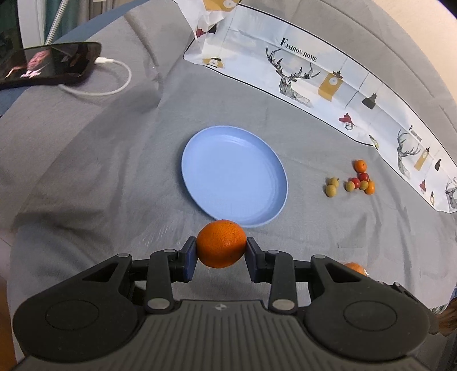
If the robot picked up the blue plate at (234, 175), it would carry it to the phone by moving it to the left in the frame.
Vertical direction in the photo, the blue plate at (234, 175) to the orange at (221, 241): down.
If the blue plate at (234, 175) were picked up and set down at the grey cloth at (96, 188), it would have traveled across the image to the left.
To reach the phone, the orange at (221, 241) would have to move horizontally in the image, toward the left.
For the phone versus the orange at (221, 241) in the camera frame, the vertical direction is up.
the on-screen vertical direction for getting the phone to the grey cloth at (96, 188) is down
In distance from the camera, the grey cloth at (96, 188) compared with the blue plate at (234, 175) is closer.
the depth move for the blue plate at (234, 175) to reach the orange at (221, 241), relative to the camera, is closer
